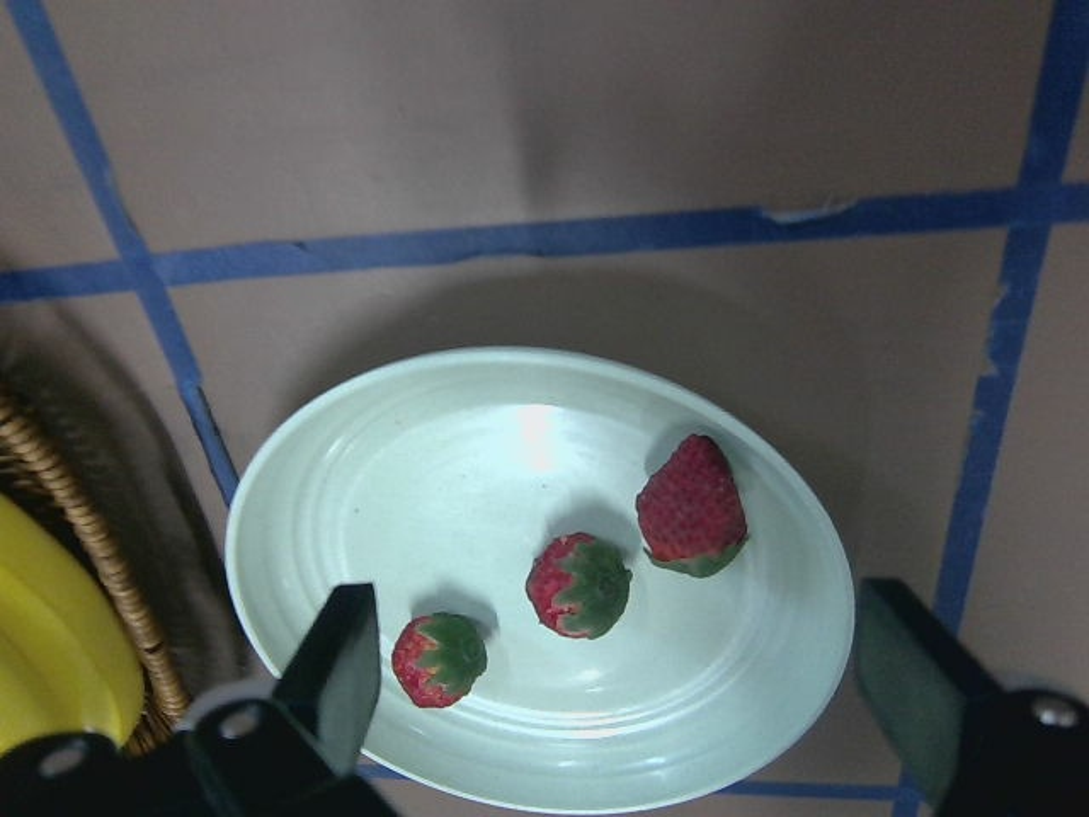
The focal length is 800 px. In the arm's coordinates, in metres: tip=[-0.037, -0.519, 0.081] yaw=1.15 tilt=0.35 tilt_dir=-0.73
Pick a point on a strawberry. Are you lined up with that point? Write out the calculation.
Strawberry: pixel (689, 511)
Where the gripper would land: (632, 414)
Gap right in the image: about 0.017 m
Gap up in the image: about -0.016 m
Image right, in the arm's axes = (cos(yaw), sin(yaw)) = (cos(1.15), sin(1.15)) = (0.408, 0.913)
Image up, in the arm's axes = (-sin(yaw), cos(yaw)) = (-0.913, 0.408)
Move = gap right * image right + gap up * image up = 0.017 * (0.408, 0.913) + (-0.016) * (-0.913, 0.408) = (0.022, 0.009) m
Target = tip + move = (-0.037, -0.519) + (0.022, 0.009) = (-0.015, -0.510) m
Distance to move = sqrt(0.022^2 + 0.009^2) = 0.024 m
Lined up (within 0.02 m)? 0.024 >= 0.02, so no
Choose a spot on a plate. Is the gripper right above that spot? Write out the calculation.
Plate: pixel (429, 475)
Where the gripper would land: (632, 414)
Gap right in the image: about -0.062 m
Gap up in the image: about -0.030 m
Image right, in the arm's axes = (cos(yaw), sin(yaw)) = (cos(1.15), sin(1.15)) = (0.408, 0.913)
Image up, in the arm's axes = (-sin(yaw), cos(yaw)) = (-0.913, 0.408)
Move = gap right * image right + gap up * image up = -0.062 * (0.408, 0.913) + (-0.030) * (-0.913, 0.408) = (0.002, -0.069) m
Target = tip + move = (-0.037, -0.519) + (0.002, -0.069) = (-0.035, -0.588) m
Distance to move = sqrt(0.002^2 + (-0.069)^2) = 0.069 m
Lined up (within 0.02 m)? 0.069 >= 0.02, so no
